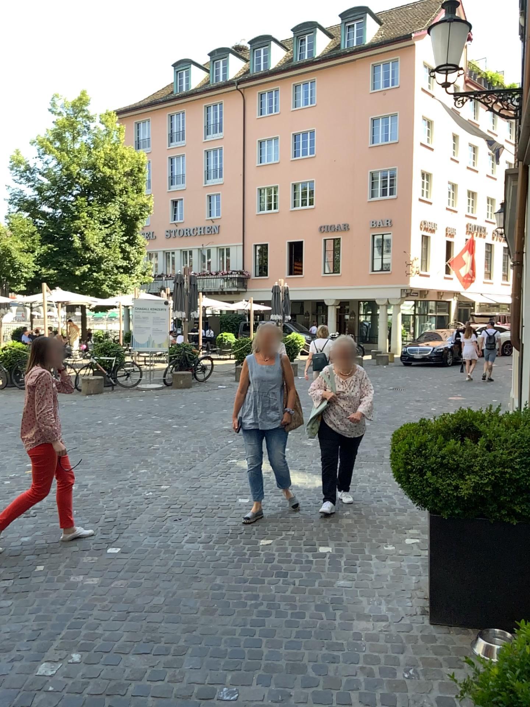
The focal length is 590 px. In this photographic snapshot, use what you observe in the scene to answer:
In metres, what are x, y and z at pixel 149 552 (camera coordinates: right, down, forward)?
(-0.83, 1.43, 4.20)

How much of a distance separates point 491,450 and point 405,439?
0.50 meters

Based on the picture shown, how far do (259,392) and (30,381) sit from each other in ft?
5.76

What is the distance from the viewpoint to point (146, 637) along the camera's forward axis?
10.0ft

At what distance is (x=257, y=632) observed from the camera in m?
3.10

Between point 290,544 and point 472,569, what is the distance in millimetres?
1548

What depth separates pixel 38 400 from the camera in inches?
171

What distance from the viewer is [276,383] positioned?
4.81m

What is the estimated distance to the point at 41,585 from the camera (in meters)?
3.69

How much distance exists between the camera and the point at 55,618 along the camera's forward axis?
10.7 feet

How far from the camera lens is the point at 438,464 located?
10.3ft

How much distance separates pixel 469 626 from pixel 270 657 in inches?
42.0

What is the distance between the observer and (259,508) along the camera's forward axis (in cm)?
478

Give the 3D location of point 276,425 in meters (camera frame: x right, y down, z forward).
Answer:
(0.08, 0.61, 4.89)

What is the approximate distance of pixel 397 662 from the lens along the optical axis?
2.80 meters

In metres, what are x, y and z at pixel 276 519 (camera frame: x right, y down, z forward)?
(0.08, 1.39, 4.88)

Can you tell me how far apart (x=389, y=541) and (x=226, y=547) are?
1.21 m
